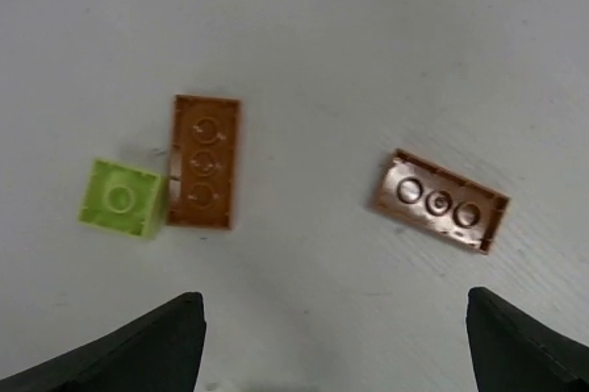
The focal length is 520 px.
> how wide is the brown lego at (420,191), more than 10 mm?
yes
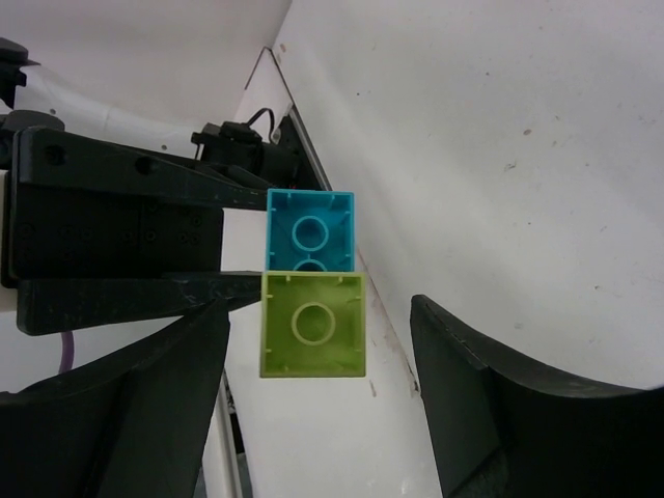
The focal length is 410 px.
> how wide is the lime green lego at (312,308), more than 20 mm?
yes
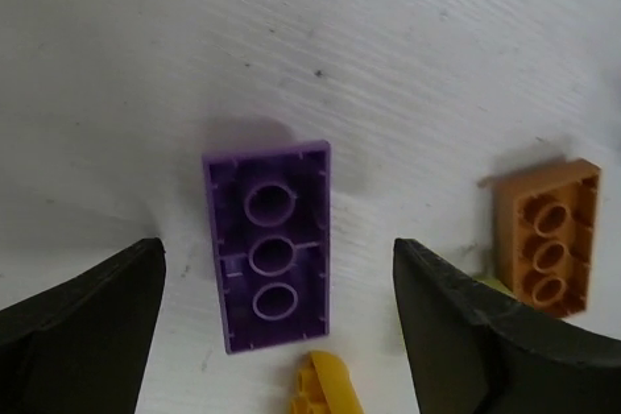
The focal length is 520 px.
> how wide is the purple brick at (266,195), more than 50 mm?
no
